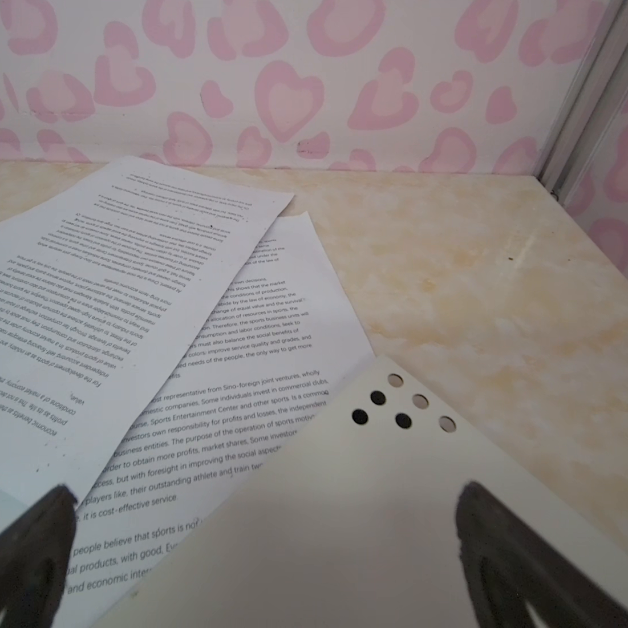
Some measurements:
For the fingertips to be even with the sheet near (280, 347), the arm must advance 13.8 cm.
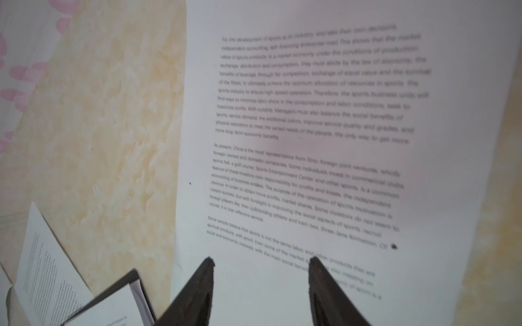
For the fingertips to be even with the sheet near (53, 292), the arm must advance 12.5 cm.
